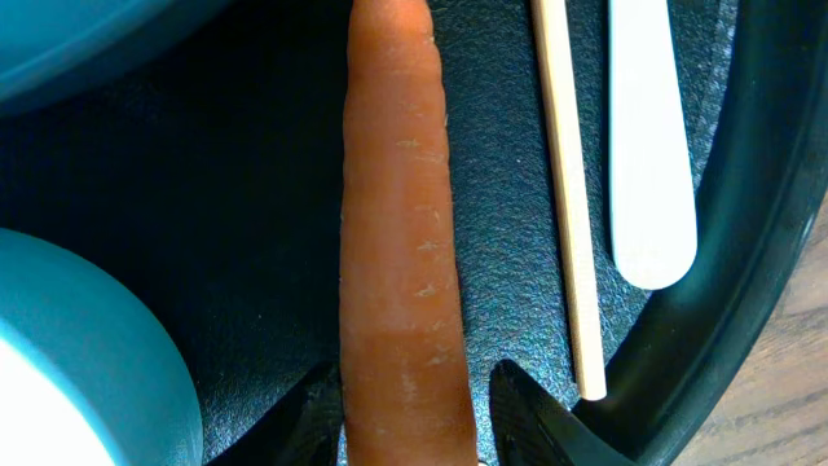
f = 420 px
Query: In pixel coordinates, is x of the orange carrot at (395, 233) minus x of the pale-blue flat utensil at (650, 155) negative or positive?
Result: negative
Query: To crop this photo so the thin wooden chopstick at (569, 194) stays in but the orange carrot at (395, 233) is cut off, which side should I trim from, right or left?
Result: left
Query: Is there more horizontal room between the round black tray at (725, 325) and the right edge of the photo than between it and the left edge?
Result: no
Query: Someone who gets it wrong says the pale-blue flat utensil at (650, 155) is on which side of the gripper in the camera view, right or left?
Result: left
Query: If this photo were rotated 90 degrees clockwise, would the thin wooden chopstick at (569, 194) end up nearer the top or bottom?
Result: bottom
Query: Taking the top-left corner as the origin, which would have the maximum y pixel coordinate, the pale-blue flat utensil at (650, 155) or the orange carrot at (395, 233)?
Result: the orange carrot
